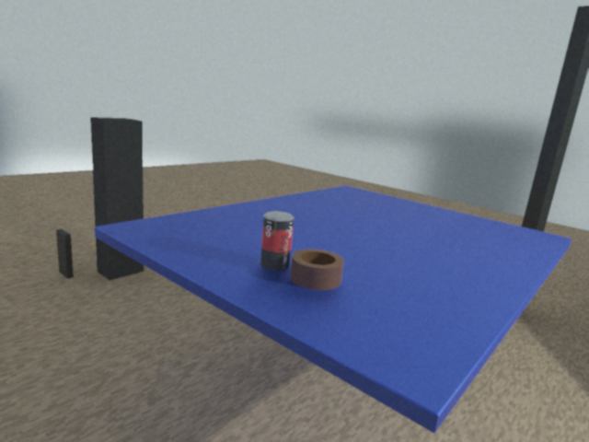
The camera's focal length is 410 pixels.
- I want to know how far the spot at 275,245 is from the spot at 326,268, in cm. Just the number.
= 12.7
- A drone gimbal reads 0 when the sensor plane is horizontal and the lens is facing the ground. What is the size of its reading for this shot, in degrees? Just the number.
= 74
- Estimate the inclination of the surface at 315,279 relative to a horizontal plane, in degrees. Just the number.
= 90
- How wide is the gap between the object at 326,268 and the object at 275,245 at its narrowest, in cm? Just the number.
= 1.5
